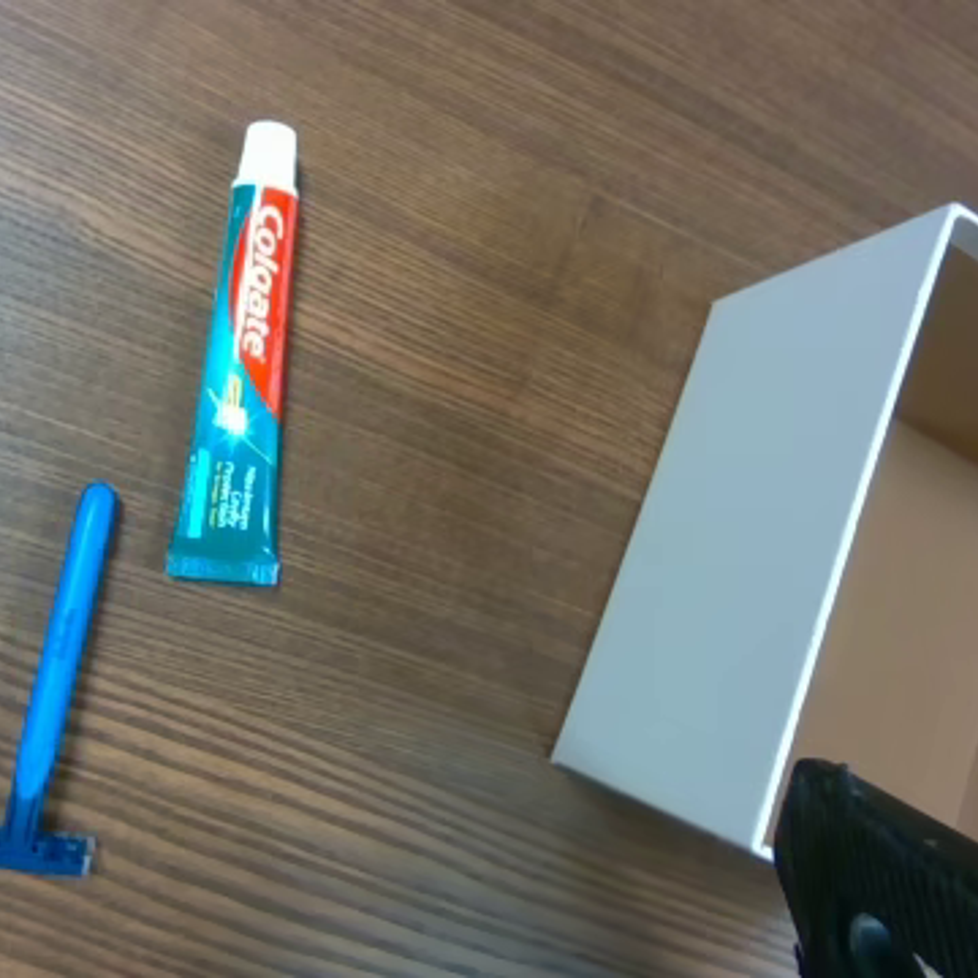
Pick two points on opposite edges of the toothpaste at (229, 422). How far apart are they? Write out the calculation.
Real size ~ 13.8 cm
Opposite edges: (222, 579), (244, 140)
Apparent size = sqrt((244 - 222)**2 + (579 - 140)**2) = 440 px
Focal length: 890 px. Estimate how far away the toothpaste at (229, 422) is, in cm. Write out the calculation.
Distance from the camera = focal length * real size / apparent size = 890 * 13.8 / 440 = 27.9 cm
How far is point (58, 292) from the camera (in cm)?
27.2
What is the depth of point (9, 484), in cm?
26.3
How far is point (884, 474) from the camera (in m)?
0.353
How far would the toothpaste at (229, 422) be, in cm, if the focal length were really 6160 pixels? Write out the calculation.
Distance from the camera = focal length * real size / apparent size = 6160 * 13.8 / 440 = 193.2 cm
